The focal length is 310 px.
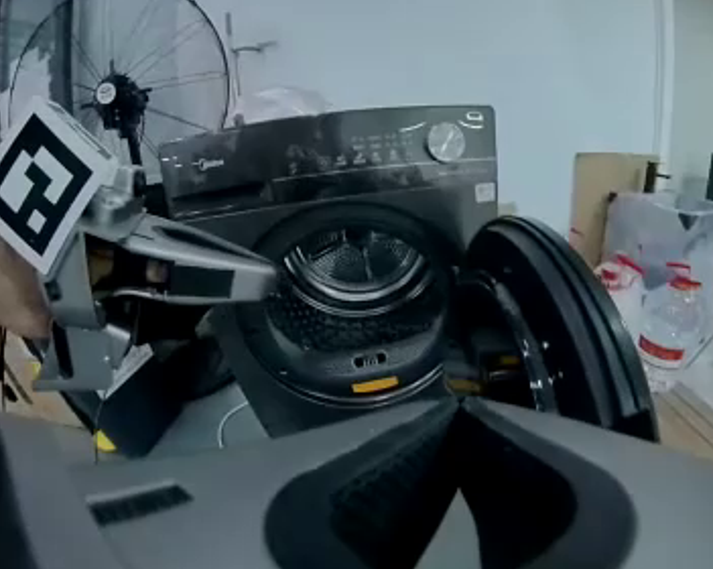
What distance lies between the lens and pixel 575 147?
1.114m

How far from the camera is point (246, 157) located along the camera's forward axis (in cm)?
48.7

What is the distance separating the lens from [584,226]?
1272 millimetres

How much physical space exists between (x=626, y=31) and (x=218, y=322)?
204.9cm

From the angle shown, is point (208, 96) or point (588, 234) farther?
point (588, 234)

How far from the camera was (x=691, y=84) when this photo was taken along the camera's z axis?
0.942 m

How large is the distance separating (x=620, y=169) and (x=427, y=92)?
3.628ft

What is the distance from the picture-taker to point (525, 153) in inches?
45.15

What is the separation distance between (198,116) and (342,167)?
992 mm

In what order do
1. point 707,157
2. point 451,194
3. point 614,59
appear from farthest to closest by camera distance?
1. point 707,157
2. point 614,59
3. point 451,194

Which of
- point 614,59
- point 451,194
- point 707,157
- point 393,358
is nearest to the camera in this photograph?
point 451,194

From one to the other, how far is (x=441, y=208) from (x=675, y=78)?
2.127m

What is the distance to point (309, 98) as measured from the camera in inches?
24.30

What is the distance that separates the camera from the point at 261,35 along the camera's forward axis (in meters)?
0.995

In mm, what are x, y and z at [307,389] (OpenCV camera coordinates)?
(-116, 235, 716)

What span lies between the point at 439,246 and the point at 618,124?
143.8cm

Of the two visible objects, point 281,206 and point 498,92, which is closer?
point 281,206

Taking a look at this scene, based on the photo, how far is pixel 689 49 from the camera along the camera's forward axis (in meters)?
0.840

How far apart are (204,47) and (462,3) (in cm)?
103.0

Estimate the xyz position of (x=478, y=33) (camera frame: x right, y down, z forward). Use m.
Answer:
(0.422, -1.023, 0.936)

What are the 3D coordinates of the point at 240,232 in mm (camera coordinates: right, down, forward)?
(-201, -85, 542)

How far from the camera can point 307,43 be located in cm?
100.5

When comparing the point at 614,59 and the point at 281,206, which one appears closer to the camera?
the point at 281,206
